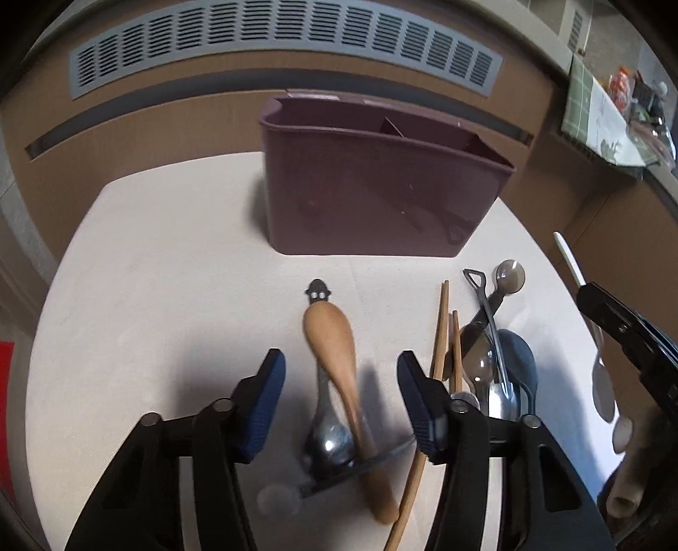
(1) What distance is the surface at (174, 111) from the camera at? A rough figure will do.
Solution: 216 mm
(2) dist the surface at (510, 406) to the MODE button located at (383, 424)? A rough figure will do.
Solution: I'd need a view that shows the MODE button, and this one doesn't.
